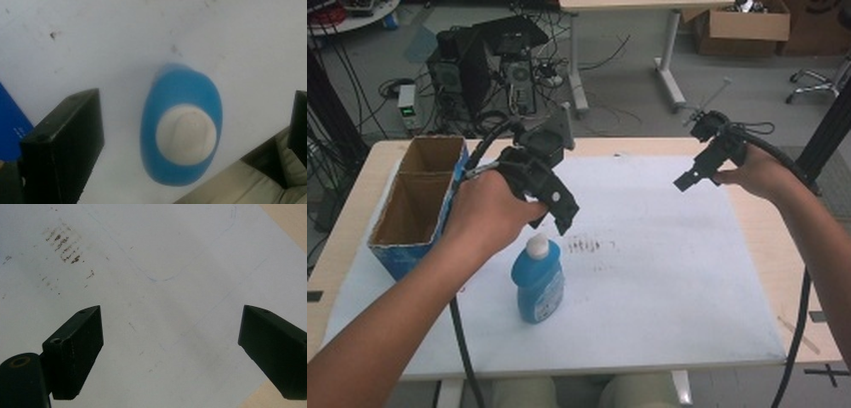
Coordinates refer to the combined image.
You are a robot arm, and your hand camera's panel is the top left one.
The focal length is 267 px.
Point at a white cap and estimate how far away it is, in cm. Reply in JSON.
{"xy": [185, 133], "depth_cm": 13.2}
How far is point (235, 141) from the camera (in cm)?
34.0
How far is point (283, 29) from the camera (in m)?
0.32
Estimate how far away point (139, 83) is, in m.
0.33
